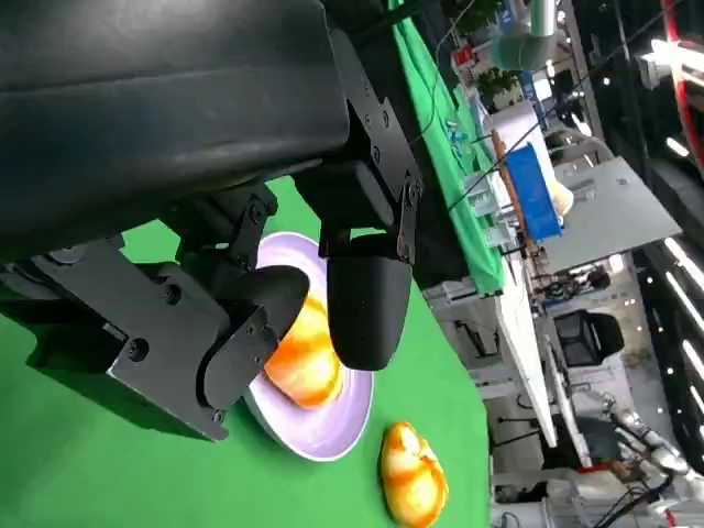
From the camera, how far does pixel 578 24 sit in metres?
4.183

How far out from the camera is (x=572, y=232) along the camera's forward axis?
132.7 cm

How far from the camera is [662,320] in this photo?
395.5 cm

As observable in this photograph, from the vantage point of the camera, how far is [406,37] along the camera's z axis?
33.46 inches

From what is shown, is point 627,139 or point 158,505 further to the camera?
point 627,139

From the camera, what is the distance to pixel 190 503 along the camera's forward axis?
246 millimetres

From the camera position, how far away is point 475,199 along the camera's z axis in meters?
0.970

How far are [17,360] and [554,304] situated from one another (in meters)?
3.700

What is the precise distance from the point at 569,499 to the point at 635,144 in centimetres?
392.2

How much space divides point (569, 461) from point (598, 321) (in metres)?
0.910

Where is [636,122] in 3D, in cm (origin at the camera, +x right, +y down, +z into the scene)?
(290.7, -150.1, 447.6)

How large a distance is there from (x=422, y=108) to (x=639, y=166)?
479.2cm

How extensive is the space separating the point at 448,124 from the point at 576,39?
4254 mm

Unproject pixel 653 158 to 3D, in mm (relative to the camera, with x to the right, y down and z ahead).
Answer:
(3128, -1134, 4530)

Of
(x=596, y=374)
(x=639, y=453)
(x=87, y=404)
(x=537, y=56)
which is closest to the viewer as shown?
(x=87, y=404)

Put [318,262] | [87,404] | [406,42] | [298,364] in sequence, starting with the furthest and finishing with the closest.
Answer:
[406,42] > [318,262] > [298,364] > [87,404]

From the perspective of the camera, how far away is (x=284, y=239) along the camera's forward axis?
381mm

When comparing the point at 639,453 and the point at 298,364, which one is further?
the point at 639,453

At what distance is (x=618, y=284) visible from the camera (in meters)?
4.034

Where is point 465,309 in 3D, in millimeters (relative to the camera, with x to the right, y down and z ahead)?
(747, 306, 3009)

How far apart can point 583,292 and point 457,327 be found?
1.261m

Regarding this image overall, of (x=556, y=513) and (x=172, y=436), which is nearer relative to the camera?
(x=172, y=436)

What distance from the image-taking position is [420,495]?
1.391 ft
